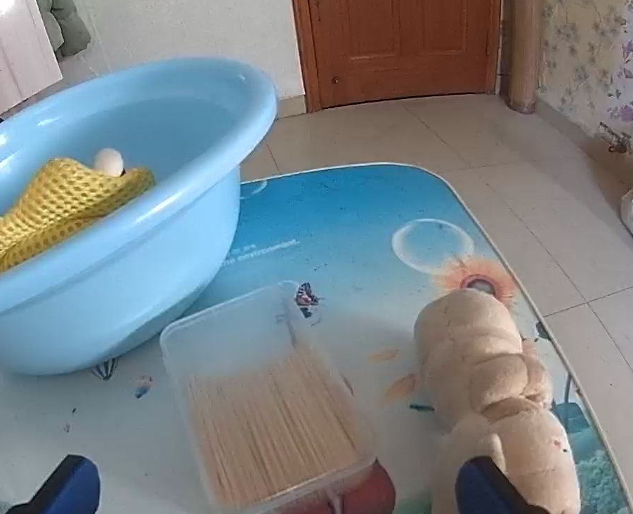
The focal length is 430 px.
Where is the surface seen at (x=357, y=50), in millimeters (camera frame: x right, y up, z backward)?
(170, 812, -1549)

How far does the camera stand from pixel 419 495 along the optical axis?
0.140 metres

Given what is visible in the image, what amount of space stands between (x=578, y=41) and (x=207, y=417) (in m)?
1.773

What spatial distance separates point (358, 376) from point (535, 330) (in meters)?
0.095

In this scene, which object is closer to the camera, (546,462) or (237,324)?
(546,462)

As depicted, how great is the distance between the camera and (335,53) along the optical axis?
5.056ft

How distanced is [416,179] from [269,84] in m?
0.139

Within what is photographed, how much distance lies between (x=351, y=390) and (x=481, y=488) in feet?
0.317

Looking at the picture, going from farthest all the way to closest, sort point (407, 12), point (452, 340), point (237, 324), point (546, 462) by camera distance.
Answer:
point (407, 12)
point (237, 324)
point (452, 340)
point (546, 462)

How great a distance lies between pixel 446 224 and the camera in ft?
0.856

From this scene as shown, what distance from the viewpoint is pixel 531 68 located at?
1.529m

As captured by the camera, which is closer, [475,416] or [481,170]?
[475,416]

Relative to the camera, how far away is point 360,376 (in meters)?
0.183

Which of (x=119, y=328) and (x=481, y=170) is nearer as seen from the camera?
(x=119, y=328)

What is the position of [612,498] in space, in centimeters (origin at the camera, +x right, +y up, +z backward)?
(12.6, -9.1, -12.6)

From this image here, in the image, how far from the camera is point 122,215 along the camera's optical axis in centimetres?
12.3

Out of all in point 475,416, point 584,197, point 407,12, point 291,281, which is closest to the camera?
point 475,416

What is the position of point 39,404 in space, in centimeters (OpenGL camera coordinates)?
(-14.3, -7.2, -18.0)

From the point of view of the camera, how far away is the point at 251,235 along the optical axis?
0.265 meters

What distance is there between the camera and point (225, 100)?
24.1 cm

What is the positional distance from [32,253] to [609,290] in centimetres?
115.3

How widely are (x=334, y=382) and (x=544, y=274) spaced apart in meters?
0.959

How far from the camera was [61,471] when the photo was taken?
0.258ft
